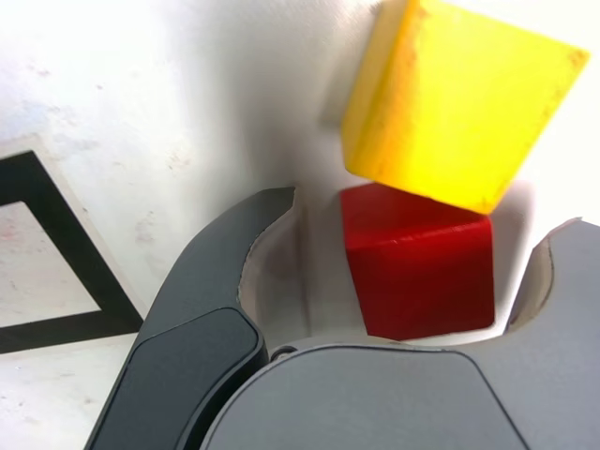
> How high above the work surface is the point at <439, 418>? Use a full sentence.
Measured up from the work surface, the point at <439, 418> is at 9.4 cm.
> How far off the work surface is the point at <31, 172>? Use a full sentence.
The point at <31, 172> is 0.0 cm above the work surface.
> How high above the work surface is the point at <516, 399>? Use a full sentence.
Measured up from the work surface, the point at <516, 399> is at 9.1 cm.
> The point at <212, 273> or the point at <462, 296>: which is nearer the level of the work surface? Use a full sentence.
The one that's lower is the point at <462, 296>.
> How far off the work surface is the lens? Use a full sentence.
The lens's height over the work surface is 12.5 cm.
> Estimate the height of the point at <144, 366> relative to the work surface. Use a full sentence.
Measured up from the work surface, the point at <144, 366> is at 8.3 cm.
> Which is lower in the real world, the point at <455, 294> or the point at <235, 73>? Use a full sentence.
Of the point at <455, 294> and the point at <235, 73>, the point at <235, 73> is lower.
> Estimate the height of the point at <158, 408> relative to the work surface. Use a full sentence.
The point at <158, 408> is 9.0 cm above the work surface.
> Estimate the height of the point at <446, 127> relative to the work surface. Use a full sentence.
The point at <446, 127> is 4.0 cm above the work surface.
